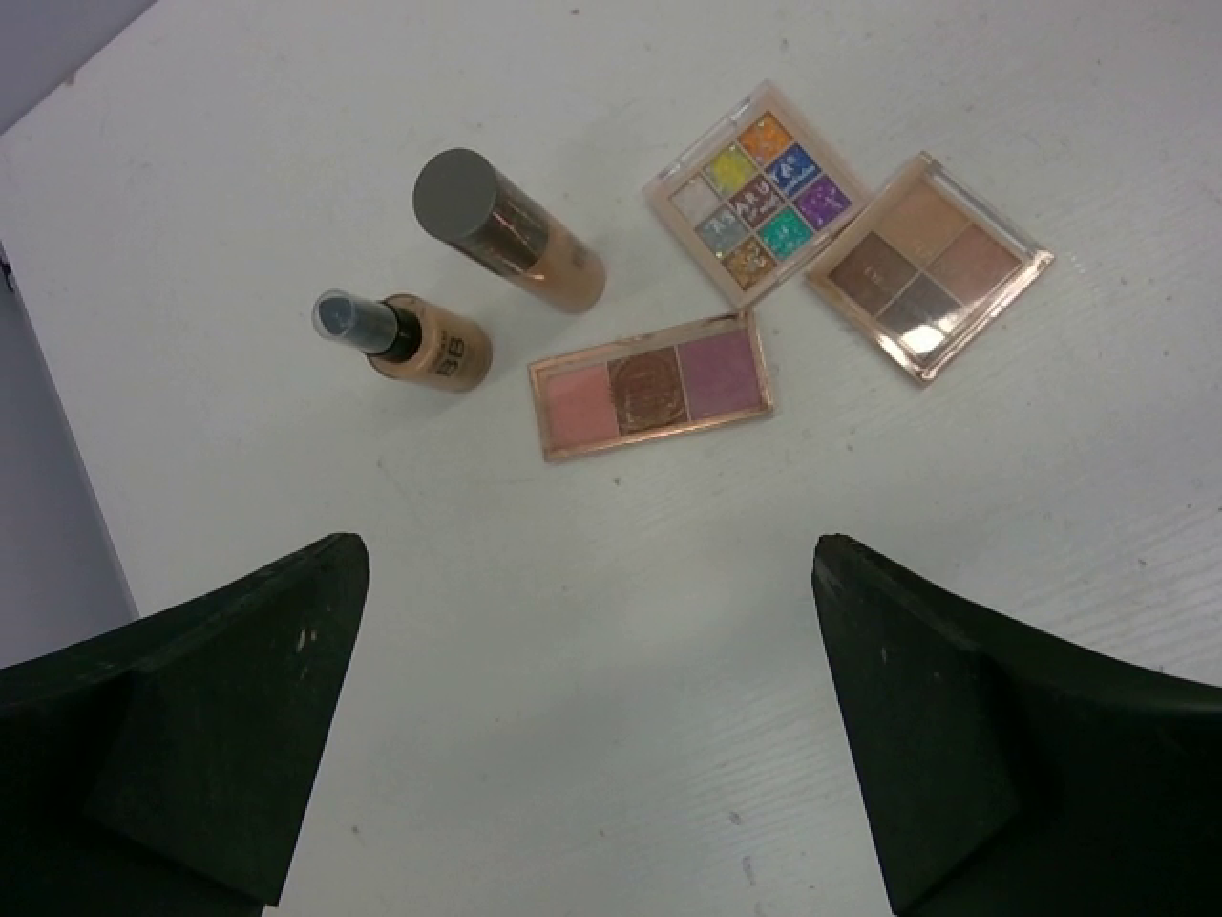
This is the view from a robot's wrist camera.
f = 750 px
(1) In the real world, how wide is the pink palette at pixel (694, 377)?
Solution: about 4.5 centimeters
(2) Find the distance between the brown-toned palette at pixel (930, 262) and the pink palette at pixel (694, 377).
Solution: about 10.5 centimeters
(3) Tell me how wide the many-coloured palette at pixel (757, 195) is.
Solution: about 7.1 centimeters
(4) Could you tell me the width of the brown-toned palette at pixel (930, 262)?
Solution: about 6.8 centimeters
(5) Can u tell how long the pink palette at pixel (694, 377) is
Solution: about 10.4 centimeters
